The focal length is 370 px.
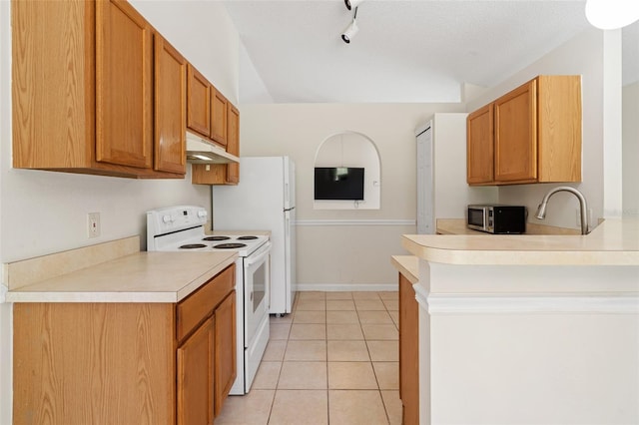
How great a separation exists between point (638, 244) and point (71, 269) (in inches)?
81.0

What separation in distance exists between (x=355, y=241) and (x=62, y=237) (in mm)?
3485

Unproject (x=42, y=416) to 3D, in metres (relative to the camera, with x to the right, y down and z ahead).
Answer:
(-0.94, 0.69, 1.25)

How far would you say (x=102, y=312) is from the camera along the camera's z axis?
1.25 meters

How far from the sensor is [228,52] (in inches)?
140

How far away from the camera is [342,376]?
2451 mm

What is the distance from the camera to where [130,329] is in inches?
49.5

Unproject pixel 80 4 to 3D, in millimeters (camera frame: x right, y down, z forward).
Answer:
(-802, -698, 1228)

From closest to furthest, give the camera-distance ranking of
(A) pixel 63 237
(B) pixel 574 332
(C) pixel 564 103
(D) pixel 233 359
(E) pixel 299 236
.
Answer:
(B) pixel 574 332
(A) pixel 63 237
(D) pixel 233 359
(C) pixel 564 103
(E) pixel 299 236

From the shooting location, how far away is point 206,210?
11.1ft

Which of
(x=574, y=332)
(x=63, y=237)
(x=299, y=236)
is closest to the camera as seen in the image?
(x=574, y=332)

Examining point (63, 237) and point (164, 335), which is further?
point (63, 237)

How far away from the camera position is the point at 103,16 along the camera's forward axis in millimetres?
1281

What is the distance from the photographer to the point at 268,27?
352cm

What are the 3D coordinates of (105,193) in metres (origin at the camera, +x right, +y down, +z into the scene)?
(-1.07, -0.10, 1.84)

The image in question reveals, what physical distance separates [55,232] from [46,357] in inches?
19.7

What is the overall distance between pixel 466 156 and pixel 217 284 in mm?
2959

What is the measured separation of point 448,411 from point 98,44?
1679mm

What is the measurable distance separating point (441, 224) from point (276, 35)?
254 cm

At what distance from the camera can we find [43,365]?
1.25 m

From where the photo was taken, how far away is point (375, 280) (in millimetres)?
4660

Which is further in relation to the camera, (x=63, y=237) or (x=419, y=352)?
(x=63, y=237)
